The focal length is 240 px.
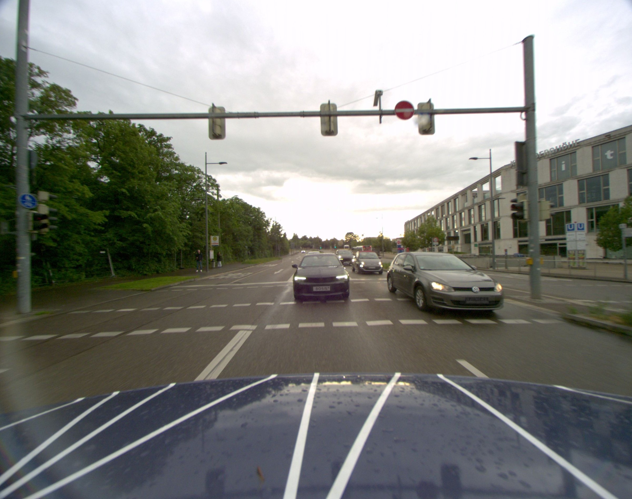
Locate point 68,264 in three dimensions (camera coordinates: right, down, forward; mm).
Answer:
(-13018, 790, 12719)

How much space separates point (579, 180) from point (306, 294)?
4563 centimetres

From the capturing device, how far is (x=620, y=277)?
13964 mm

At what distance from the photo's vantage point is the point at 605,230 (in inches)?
918

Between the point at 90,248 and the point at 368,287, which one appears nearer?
the point at 368,287

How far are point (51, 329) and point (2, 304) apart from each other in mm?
5402

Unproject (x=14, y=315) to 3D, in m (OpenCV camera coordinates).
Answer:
(-9.06, 1.99, 7.23)

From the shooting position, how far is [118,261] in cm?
1604

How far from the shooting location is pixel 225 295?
9.85m

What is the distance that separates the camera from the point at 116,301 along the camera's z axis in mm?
9326

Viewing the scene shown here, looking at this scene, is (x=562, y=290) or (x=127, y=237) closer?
(x=562, y=290)

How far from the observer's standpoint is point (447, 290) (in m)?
5.53

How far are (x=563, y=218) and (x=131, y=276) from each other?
51716mm

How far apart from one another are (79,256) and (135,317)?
10.9 m

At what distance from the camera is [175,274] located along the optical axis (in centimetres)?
1926

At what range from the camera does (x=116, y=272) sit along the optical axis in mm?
15986

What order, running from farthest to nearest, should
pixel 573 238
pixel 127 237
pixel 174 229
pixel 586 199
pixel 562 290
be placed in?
pixel 586 199 > pixel 573 238 > pixel 174 229 > pixel 127 237 > pixel 562 290

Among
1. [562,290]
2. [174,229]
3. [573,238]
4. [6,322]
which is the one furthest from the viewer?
[573,238]

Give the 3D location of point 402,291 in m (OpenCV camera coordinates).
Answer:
(2.55, 1.24, 7.05)

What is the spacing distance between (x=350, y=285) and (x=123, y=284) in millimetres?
12708

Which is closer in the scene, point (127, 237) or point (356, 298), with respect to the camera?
point (356, 298)

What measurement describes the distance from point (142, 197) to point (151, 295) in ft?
29.8

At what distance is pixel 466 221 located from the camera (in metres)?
54.0
